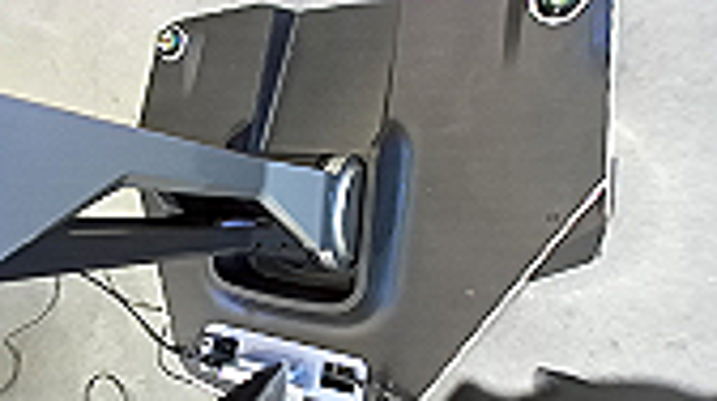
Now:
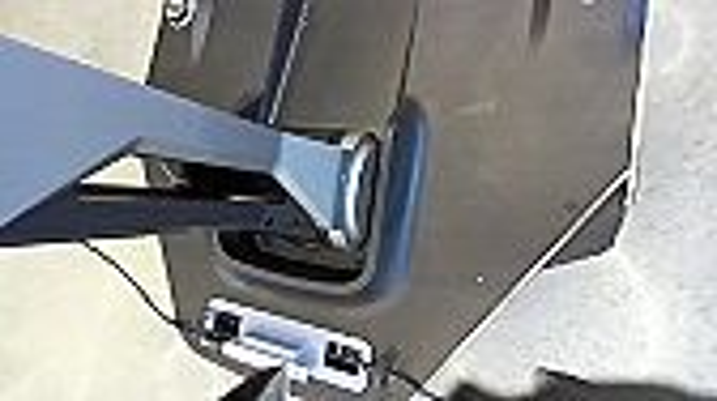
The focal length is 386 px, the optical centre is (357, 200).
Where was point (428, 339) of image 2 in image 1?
[422, 354]
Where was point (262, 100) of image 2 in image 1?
[254, 125]
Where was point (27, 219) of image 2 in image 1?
[20, 257]
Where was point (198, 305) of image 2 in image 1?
[194, 330]
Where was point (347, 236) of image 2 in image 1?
[338, 257]
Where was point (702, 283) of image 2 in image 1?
[692, 287]
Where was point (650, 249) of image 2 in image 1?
[635, 258]
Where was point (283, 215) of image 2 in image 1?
[271, 239]
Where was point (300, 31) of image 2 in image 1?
[287, 61]
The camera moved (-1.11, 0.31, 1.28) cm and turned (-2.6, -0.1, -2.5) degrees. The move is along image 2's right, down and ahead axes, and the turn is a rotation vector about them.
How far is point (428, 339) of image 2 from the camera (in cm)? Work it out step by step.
Match in image 1: (422, 354)
Lens distortion: small
Corrected for the turn = (422, 354) rotated by (2.6, 0.1, 2.5) degrees = (415, 337)
Disparity in x = 415 − 428 = -13 px
Pixels from centre = 415 − 357 = 58 px
Depth = (focal length × move right − pixels from centre × move ahead) / disparity = (386 × (-1.11) − 58 × 1.28) / (-13) = (-428.46 − 74.24) / (-13) = -502.7 / (-13) = 38.7 cm
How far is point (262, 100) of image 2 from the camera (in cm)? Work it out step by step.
Match in image 1: (254, 125)
Lens distortion: small
Corrected for the turn = (254, 125) rotated by (2.6, 0.1, 2.5) degrees = (257, 102)
Disparity in x = 257 − 262 = -5 px, too small to triangulate
Estimated depth ≈ 51.2 cm
